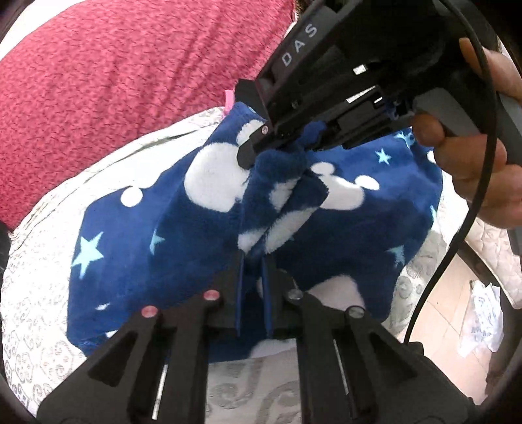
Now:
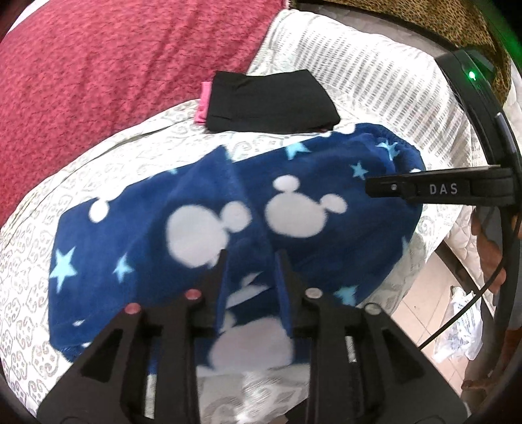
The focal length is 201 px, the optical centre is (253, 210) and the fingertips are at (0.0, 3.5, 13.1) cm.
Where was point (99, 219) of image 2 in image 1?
[132, 204]
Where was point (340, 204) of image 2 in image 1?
[373, 183]
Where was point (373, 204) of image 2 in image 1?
[401, 182]
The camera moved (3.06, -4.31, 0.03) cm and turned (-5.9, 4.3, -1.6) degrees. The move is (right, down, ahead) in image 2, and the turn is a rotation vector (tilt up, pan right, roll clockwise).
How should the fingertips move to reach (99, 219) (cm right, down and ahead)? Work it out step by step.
In image 1: (132, 204)
Lens distortion: too large to triangulate
Depth by eye ≈ 18.6 cm
Right of the camera ≈ -18.3 cm
Down from the camera ≈ 1.1 cm
Offset = (right, down, depth) - fingertips = (-18.3, 1.1, 18.6) - (0.0, 3.5, 13.1) = (-18.3, -2.4, 5.5) cm
Is that point where the fingertips would close? no
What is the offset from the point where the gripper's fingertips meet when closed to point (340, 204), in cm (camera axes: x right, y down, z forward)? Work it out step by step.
In image 1: (373, 183)
Lens distortion: too large to triangulate
Depth by eye ≈ 21.3 cm
Right of the camera ≈ 9.9 cm
Down from the camera ≈ -0.6 cm
Offset = (right, down, depth) - fingertips = (9.9, -0.6, 21.3) - (0.0, 3.5, 13.1) = (9.9, -4.1, 8.2) cm
Is that point where the fingertips would close? no
